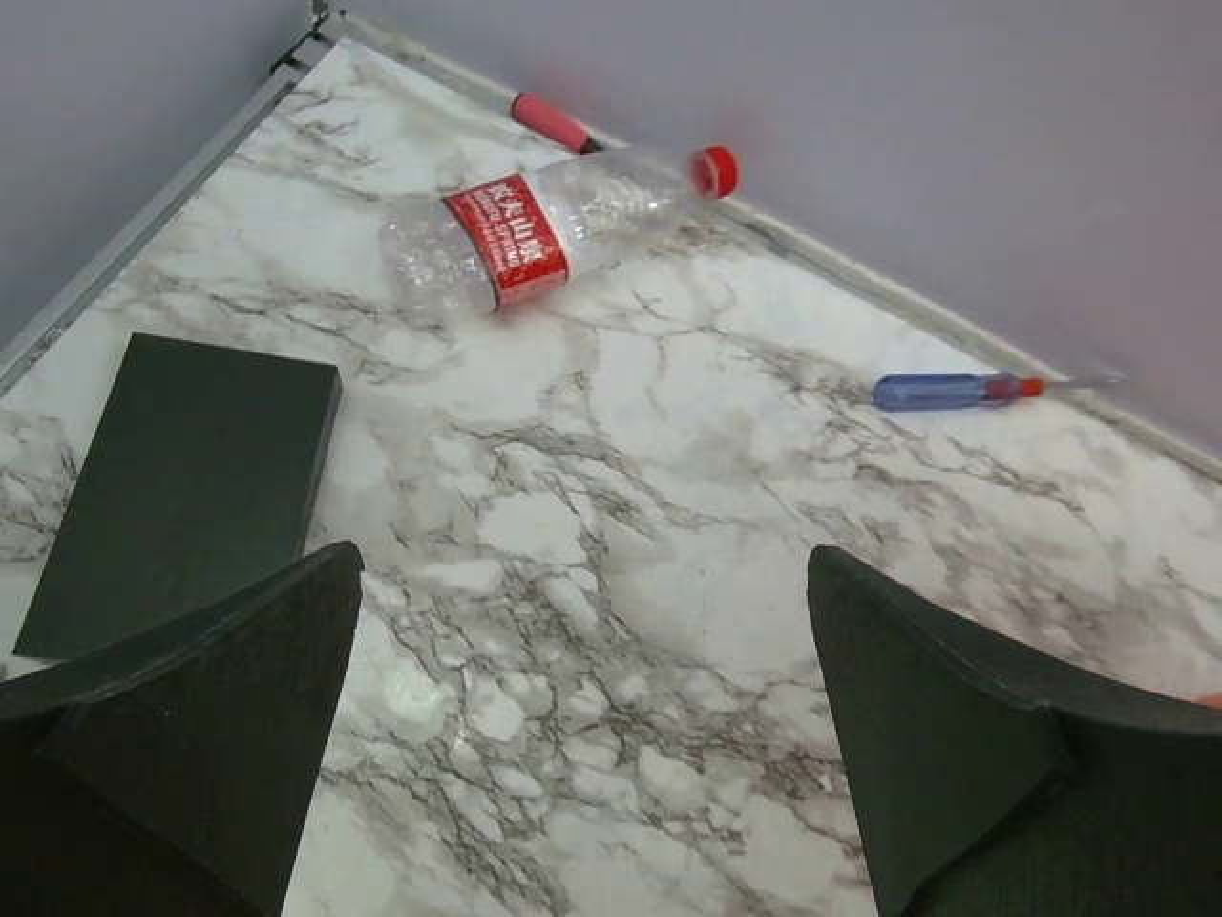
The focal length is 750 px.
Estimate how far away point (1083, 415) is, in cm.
51.9
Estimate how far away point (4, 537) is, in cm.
34.6
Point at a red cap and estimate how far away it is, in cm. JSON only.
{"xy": [715, 167], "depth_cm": 47.2}
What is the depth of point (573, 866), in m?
0.348
